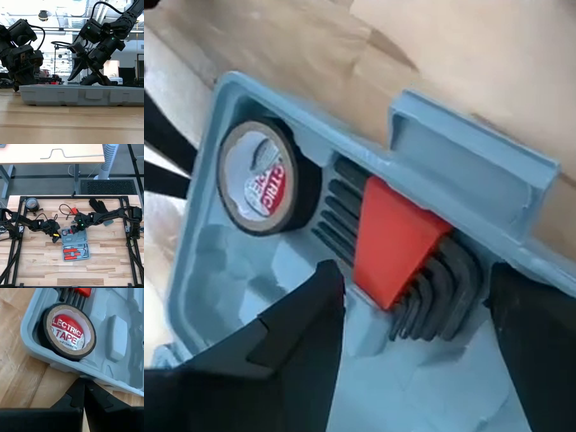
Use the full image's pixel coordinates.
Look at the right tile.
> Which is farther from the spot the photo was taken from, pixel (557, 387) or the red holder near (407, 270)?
The red holder near (407, 270), it's more distant.
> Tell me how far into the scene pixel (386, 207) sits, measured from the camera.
About 10.8cm from the camera.
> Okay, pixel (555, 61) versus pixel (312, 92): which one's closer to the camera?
Pixel (555, 61) is nearer.
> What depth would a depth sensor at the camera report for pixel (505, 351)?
Approximately 9.5cm.
